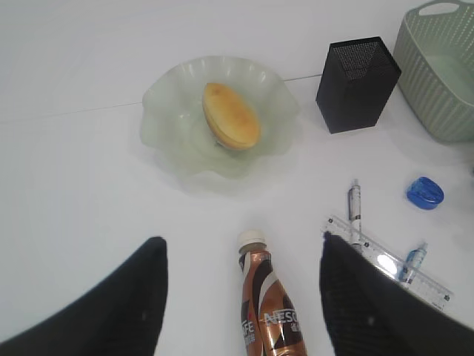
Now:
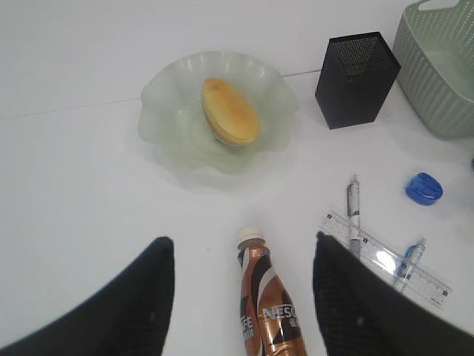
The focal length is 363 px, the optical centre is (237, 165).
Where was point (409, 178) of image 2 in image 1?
[410, 182]
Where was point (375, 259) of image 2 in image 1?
[376, 263]
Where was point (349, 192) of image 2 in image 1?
[351, 196]
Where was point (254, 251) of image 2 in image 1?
[255, 256]
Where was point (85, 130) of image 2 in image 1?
[87, 134]
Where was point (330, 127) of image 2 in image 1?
[331, 132]
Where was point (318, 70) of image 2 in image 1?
[319, 75]
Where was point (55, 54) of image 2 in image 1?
[58, 59]
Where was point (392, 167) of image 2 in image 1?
[393, 171]
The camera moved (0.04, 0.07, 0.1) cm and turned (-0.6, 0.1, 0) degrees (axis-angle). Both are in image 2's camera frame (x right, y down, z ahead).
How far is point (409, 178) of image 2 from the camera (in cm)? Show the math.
In image 1: (410, 182)
Lens distortion: small
Corrected for the turn = (410, 182) rotated by (0.6, -0.1, 0) degrees = (409, 178)
Parallax in x = 409 - 409 = 0 px, too small to triangulate
Estimated depth ~ 50.3 cm
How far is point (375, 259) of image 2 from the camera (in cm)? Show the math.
In image 1: (376, 263)
Lens distortion: small
Corrected for the turn = (376, 263) rotated by (0.6, -0.1, 0) degrees = (375, 259)
Parallax in x = 375 - 375 = 0 px, too small to triangulate
Estimated depth ~ 44.0 cm
